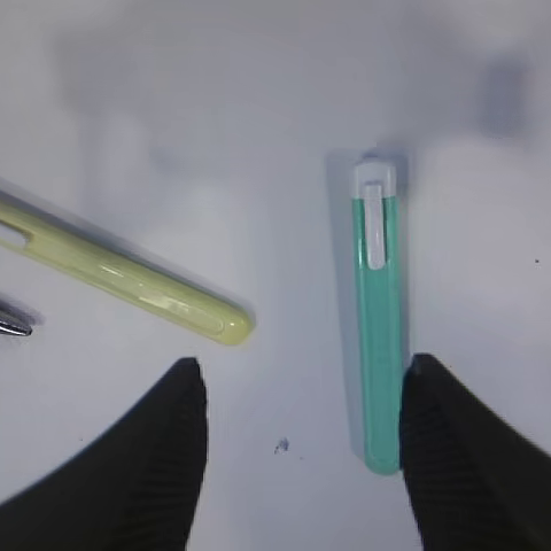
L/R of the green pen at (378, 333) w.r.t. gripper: right
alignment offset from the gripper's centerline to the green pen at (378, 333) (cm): 3.0 to the right, 3.8 down
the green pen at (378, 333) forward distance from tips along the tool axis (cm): 7.4
